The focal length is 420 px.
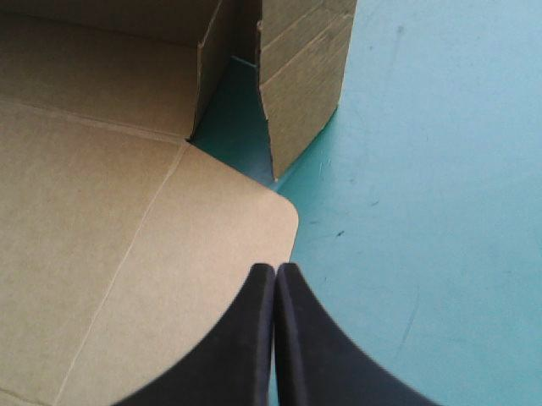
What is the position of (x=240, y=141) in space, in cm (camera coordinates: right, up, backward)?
(-2.2, 3.1, -31.2)

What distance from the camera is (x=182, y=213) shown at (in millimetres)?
280

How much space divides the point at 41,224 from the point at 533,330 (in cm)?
30.7

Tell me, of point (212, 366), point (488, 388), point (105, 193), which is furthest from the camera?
point (105, 193)

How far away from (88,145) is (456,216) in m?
0.264

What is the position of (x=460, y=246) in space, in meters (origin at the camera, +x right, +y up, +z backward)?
(0.121, -0.040, -0.268)

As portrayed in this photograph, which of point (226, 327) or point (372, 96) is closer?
point (226, 327)

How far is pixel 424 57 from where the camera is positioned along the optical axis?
0.357 metres

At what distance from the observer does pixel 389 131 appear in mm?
316

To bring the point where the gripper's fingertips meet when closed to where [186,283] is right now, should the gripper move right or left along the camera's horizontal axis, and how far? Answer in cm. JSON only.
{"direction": "left", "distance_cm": 5.2}

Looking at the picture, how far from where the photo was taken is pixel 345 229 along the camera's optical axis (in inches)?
10.82

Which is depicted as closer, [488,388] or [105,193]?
[488,388]

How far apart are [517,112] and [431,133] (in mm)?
71

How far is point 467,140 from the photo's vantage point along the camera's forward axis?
311mm

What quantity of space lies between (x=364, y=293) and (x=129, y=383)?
0.141 metres

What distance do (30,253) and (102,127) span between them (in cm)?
10.4

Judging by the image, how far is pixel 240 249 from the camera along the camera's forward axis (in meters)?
0.266

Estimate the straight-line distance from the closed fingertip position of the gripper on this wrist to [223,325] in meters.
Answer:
0.039

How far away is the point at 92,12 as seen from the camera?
358mm

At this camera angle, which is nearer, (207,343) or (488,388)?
(207,343)

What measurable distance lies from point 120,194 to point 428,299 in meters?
0.209

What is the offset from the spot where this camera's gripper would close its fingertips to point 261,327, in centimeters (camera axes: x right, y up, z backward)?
(-0.3, 0.3, 3.8)

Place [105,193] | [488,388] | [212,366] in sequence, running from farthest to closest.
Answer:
1. [105,193]
2. [488,388]
3. [212,366]

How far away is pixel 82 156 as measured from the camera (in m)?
0.305

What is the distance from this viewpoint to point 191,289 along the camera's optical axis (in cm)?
25.3

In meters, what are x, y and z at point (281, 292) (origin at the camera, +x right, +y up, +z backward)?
(0.003, -0.026, -0.099)

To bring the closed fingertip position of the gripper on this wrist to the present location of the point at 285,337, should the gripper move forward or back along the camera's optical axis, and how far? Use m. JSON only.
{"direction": "back", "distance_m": 0.039}
